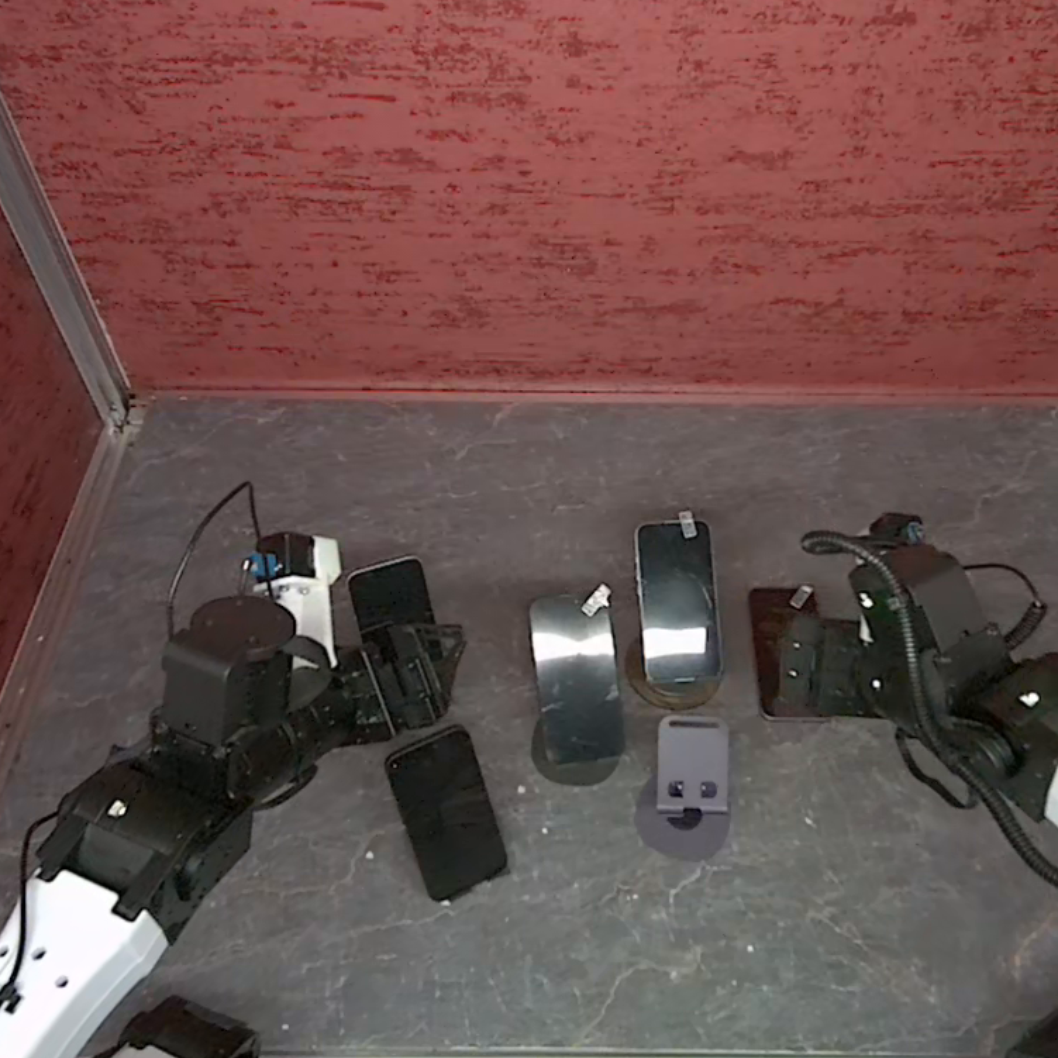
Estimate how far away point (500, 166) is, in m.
1.014
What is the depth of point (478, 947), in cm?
83.8
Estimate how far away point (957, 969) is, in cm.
83.5
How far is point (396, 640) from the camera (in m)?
0.665
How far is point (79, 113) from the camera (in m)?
0.982
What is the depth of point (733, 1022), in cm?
80.5
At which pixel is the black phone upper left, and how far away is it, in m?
(381, 596), 0.912 m
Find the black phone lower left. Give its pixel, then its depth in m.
(444, 778), 0.817 m
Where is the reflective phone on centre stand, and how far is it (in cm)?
(579, 737), 88.5 cm
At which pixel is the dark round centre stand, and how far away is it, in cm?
(581, 774), 92.4 cm
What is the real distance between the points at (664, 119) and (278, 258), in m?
0.440
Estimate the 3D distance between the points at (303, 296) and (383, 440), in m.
0.186
